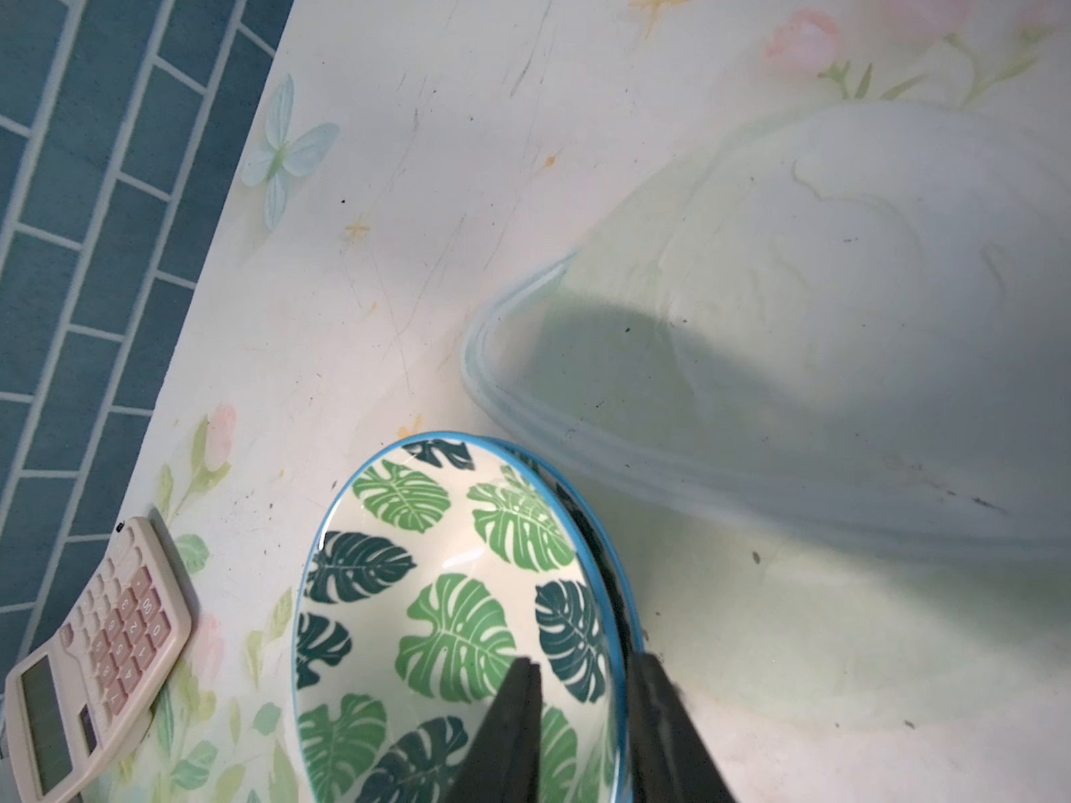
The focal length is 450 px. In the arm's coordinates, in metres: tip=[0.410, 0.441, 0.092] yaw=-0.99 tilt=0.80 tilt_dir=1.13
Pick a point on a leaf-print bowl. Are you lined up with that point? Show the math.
Leaf-print bowl: pixel (456, 578)
Going straight down, the gripper lands at: (668, 604)
Error right in the picture ≈ -0.077 m
Error up in the picture ≈ 0.005 m
Picture right, in the arm's axes = (cos(yaw), sin(yaw)) = (cos(-0.99), sin(-0.99)) = (0.549, -0.836)
Picture up, in the arm's axes = (-sin(yaw), cos(yaw)) = (0.836, 0.549)
Move = error right × picture right + error up × picture up = -0.077 × (0.549, -0.836) + 0.005 × (0.836, 0.549) = (-0.038, 0.067) m
Target = tip + move = (0.410, 0.441) + (-0.038, 0.067) = (0.372, 0.508) m
Length of the move = √((-0.038)² + 0.067²) = 0.077 m
Lined up (within 0.02 m)? 0.077 ≥ 0.02, so no
